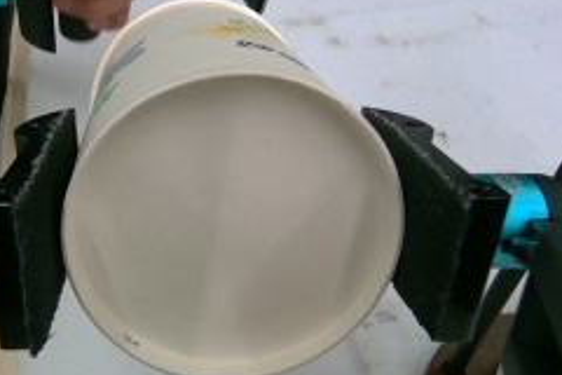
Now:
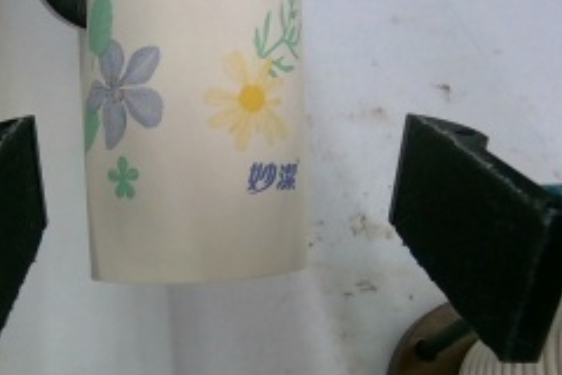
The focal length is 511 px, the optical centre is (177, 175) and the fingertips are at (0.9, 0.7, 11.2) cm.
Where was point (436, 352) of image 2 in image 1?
[463, 369]
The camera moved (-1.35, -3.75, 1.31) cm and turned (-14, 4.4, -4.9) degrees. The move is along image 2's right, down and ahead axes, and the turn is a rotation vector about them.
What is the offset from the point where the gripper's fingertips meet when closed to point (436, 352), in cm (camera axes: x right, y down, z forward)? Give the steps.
Same point in image 1: (463, 369)
Lens distortion: small
With the camera's turn undone = (463, 369) rotated by (14, -4.4, 4.9) degrees = (387, 251)
Parallax in y = 251 − 352 = -101 px
Pixels from centre = 251 − 175 = 76 px
Depth = (focal length × move down − pixels from centre × move ahead) / parallax = (511 × (-3.75) − 76 × 1.31) / (-101) = (-1916.25 − 99.56) / (-101) = -2015.81 / (-101) = 20.0 cm
Right of the camera ≈ 10.3 cm
Down from the camera ≈ 7.0 cm
Offset = (right, down, depth) − fingertips = (10.3, 7.0, 20.0) − (0.9, 0.7, 11.2) = (9.4, 6.3, 8.8) cm
Between the fingers? no
